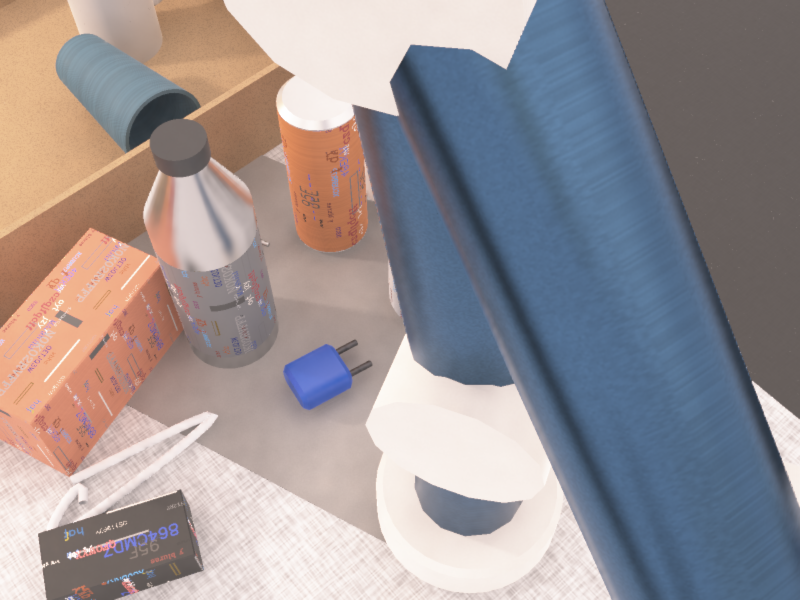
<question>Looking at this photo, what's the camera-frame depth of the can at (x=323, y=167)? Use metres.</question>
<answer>The camera is 0.610 m from the can at (x=323, y=167).</answer>
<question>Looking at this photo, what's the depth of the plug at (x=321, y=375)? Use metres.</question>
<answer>The camera is 0.610 m from the plug at (x=321, y=375).</answer>
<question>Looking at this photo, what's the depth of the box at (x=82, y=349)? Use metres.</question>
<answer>The camera is 0.559 m from the box at (x=82, y=349).</answer>
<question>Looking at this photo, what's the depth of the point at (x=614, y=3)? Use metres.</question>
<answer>The camera is 2.029 m from the point at (x=614, y=3).</answer>
